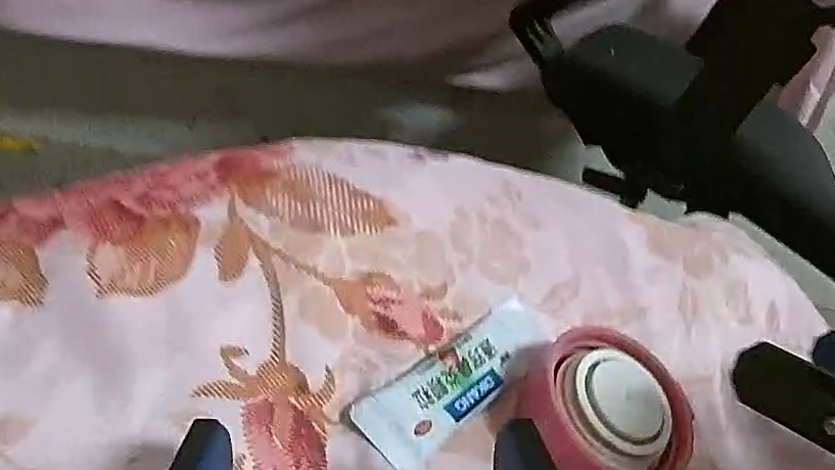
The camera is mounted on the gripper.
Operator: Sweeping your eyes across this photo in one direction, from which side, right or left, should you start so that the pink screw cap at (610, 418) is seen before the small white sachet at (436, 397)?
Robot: Right.
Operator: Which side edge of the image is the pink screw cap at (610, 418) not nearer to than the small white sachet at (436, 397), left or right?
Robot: Left.
